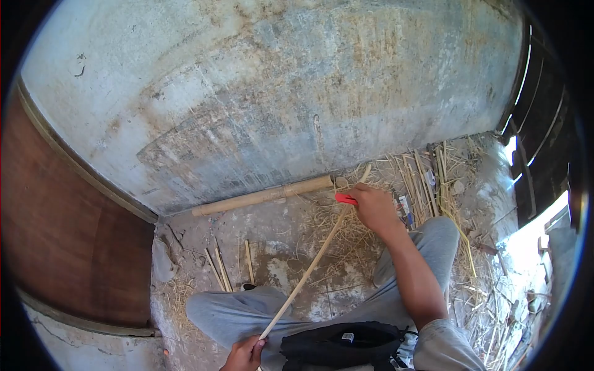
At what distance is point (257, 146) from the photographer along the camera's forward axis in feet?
2.619

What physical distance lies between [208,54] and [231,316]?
0.725 metres

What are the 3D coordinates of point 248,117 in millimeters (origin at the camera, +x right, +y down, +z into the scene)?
(-158, -256, 676)

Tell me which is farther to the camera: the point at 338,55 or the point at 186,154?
the point at 186,154

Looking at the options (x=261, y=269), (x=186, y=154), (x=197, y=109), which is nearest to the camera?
(x=197, y=109)

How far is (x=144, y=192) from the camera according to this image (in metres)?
0.917

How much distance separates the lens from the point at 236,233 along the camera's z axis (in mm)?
972

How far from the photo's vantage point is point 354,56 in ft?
1.653

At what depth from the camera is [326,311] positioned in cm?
67.6

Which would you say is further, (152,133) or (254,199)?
(254,199)

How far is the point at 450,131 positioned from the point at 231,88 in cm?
120.4

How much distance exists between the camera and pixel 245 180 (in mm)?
984

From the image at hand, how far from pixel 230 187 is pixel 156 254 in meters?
0.688

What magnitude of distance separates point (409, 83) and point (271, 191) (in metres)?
0.837

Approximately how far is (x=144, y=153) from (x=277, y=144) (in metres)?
0.644

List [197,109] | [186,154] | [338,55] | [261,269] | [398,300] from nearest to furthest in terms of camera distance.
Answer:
[398,300], [338,55], [197,109], [186,154], [261,269]

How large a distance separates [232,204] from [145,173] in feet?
1.715

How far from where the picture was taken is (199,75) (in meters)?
0.492

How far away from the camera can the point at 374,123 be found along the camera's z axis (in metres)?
0.762

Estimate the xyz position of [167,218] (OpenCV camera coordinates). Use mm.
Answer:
(-906, 243, 1175)

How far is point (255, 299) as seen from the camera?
0.533 meters

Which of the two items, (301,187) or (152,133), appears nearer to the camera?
(152,133)

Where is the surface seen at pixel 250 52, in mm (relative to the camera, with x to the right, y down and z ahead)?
(-121, -405, 466)
